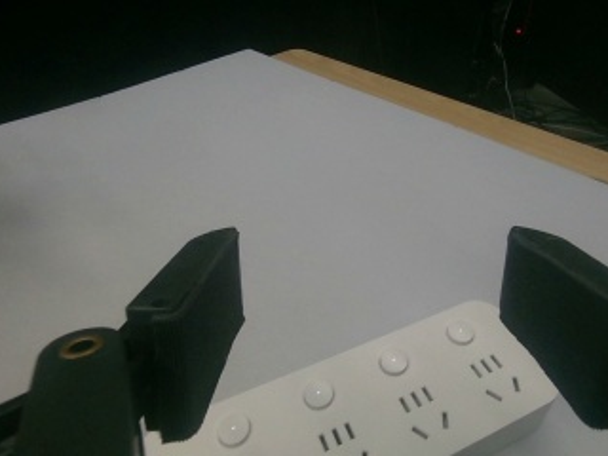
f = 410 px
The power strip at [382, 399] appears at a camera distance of 0.20 m.
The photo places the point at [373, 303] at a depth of 0.28 m.
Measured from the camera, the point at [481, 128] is 0.48 m away.
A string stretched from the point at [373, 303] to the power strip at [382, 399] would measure 0.09 m.
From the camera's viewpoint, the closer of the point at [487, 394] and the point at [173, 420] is the point at [173, 420].
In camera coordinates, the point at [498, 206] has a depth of 0.35 m.
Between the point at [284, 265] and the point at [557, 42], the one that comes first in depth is the point at [284, 265].
